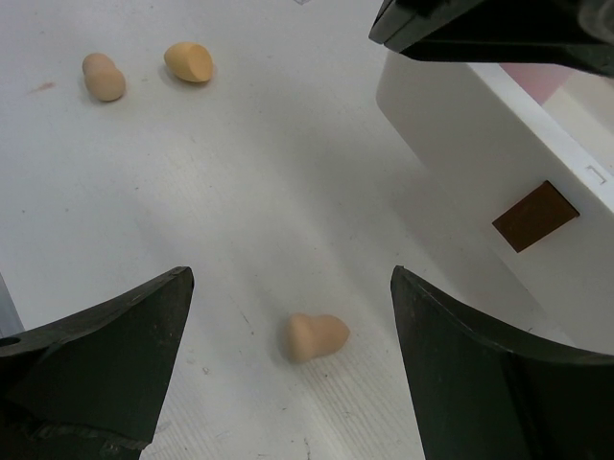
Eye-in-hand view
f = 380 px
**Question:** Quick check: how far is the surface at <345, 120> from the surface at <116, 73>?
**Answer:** Approximately 10.0 inches.

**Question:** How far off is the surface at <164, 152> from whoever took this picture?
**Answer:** 15.4 inches, roughly.

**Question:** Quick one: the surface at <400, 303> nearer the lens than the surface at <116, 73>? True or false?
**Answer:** True

